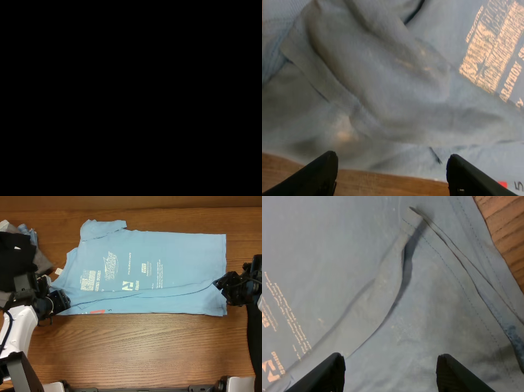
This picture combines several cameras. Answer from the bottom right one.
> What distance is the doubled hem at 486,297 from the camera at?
0.152 meters
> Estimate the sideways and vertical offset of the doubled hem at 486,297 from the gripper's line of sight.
right by 0.072 meters, up by 0.003 meters
